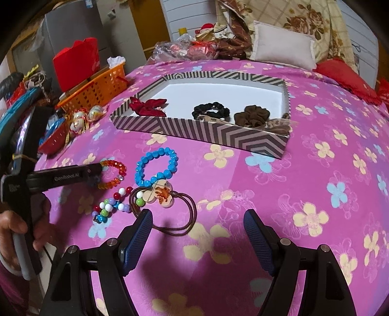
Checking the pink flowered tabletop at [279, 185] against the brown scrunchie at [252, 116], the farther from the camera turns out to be the brown scrunchie.
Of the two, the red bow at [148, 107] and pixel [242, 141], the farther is the red bow at [148, 107].
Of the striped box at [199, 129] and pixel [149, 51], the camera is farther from pixel [149, 51].
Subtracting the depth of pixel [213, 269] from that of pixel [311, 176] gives 3.4cm.
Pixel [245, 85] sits 30.5cm from the camera.
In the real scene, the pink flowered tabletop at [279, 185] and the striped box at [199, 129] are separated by 12.0cm, point to point.
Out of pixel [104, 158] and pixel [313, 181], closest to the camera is pixel [313, 181].
